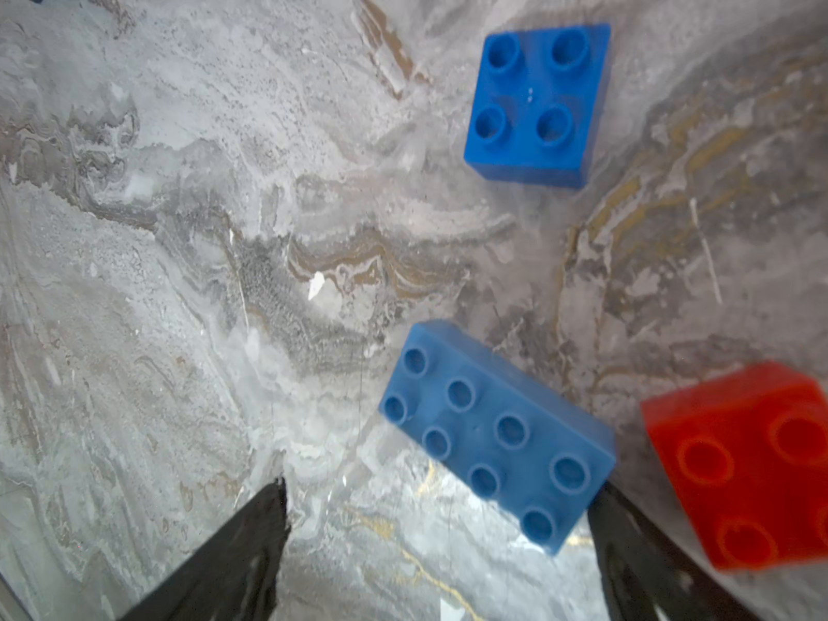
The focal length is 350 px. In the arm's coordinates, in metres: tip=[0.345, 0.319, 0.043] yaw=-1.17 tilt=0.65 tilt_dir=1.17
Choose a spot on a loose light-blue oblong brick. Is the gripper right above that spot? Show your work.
Loose light-blue oblong brick: at (493, 435)
Going straight down, the gripper lands at: (479, 462)
Gap right in the picture ≈ 0.012 m
Gap up in the picture ≈ 0.018 m
Picture right, in the arm's axes = (cos(yaw), sin(yaw)) = (cos(-1.17), sin(-1.17)) = (0.390, -0.921)
Picture up, in the arm's axes = (-sin(yaw), cos(yaw)) = (0.921, 0.390)
Move = gap right * picture right + gap up * picture up = 0.012 * (0.390, -0.921) + 0.018 * (0.921, 0.390) = (0.021, -0.004) m
Goal = tip + move = (0.345, 0.319) + (0.021, -0.004) = (0.366, 0.315) m
Distance to move = sqrt(0.021^2 + (-0.004)^2) = 0.021 m
Lined up (within 0.02 m)? 0.021 >= 0.02, so no
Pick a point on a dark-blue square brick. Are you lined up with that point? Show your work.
Dark-blue square brick: at (537, 102)
Going straight down, the gripper lands at: (479, 462)
Gap right in the picture ≈ 0.023 m
Gap up in the picture ≈ 0.099 m
Picture right, in the arm's axes = (cos(yaw), sin(yaw)) = (cos(-1.17), sin(-1.17)) = (0.390, -0.921)
Picture up, in the arm's axes = (-sin(yaw), cos(yaw)) = (0.921, 0.390)
Move = gap right * picture right + gap up * picture up = 0.023 * (0.390, -0.921) + 0.099 * (0.921, 0.390) = (0.100, 0.017) m
Goal = tip + move = (0.345, 0.319) + (0.100, 0.017) = (0.445, 0.336) m
Distance to move = sqrt(0.100^2 + 0.017^2) = 0.101 m
Lined up (within 0.02 m)? 0.101 >= 0.02, so no
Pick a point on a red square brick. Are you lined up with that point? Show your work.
Red square brick: at (769, 467)
Going straight down, the gripper lands at: (479, 462)
Gap right in the picture ≈ 0.070 m
Gap up in the picture ≈ 0.021 m
Picture right, in the arm's axes = (cos(yaw), sin(yaw)) = (cos(-1.17), sin(-1.17)) = (0.390, -0.921)
Picture up, in the arm's axes = (-sin(yaw), cos(yaw)) = (0.921, 0.390)
Move = gap right * picture right + gap up * picture up = 0.070 * (0.390, -0.921) + 0.021 * (0.921, 0.390) = (0.047, -0.056) m
Goal = tip + move = (0.345, 0.319) + (0.047, -0.056) = (0.392, 0.263) m
Distance to move = sqrt(0.047^2 + (-0.056)^2) = 0.073 m
Lined up (within 0.02 m)? 0.073 >= 0.02, so no
